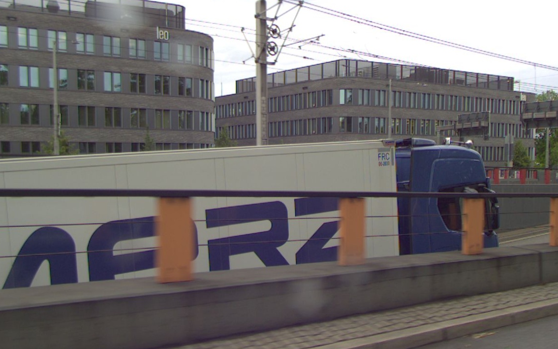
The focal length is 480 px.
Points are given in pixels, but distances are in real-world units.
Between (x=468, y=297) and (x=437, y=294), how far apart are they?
564 millimetres

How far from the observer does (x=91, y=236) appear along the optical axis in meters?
5.11

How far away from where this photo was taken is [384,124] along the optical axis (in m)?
68.6

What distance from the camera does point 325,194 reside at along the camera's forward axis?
6855 millimetres

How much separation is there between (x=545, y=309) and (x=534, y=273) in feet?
2.63

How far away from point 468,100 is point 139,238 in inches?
3058

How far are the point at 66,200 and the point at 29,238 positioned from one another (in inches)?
19.9

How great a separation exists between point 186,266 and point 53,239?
5.60ft

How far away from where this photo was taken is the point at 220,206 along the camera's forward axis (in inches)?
233

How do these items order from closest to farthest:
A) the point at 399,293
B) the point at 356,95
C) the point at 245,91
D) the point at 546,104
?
1. the point at 399,293
2. the point at 546,104
3. the point at 356,95
4. the point at 245,91

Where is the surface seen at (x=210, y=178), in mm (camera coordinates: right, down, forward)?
(-833, 50, 5860)

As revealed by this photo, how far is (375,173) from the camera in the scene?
7.62 meters

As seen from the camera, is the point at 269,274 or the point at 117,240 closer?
the point at 117,240

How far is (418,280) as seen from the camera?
550 centimetres

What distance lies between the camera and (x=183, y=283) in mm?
4087

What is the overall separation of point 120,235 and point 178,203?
753mm

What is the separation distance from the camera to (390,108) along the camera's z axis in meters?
69.1

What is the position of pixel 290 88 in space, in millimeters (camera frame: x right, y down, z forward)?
(1592, -12142, 71969)

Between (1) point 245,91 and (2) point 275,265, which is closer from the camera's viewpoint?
(2) point 275,265

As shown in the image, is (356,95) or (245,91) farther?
(245,91)

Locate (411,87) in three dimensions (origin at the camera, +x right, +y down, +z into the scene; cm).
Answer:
(1892, -1201, 7046)

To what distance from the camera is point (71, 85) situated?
4993 centimetres

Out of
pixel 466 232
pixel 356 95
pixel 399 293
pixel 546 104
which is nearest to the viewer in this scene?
pixel 399 293
